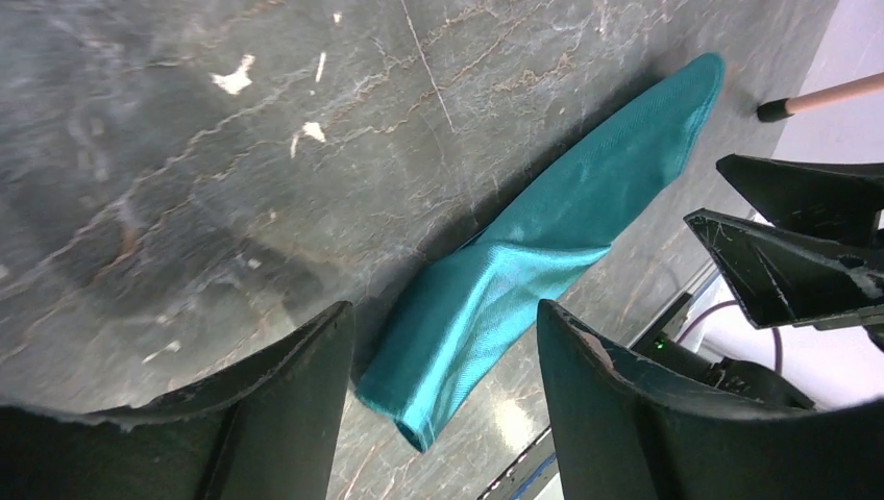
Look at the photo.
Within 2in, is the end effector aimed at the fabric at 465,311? Yep
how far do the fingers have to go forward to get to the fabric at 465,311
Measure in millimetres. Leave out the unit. 13
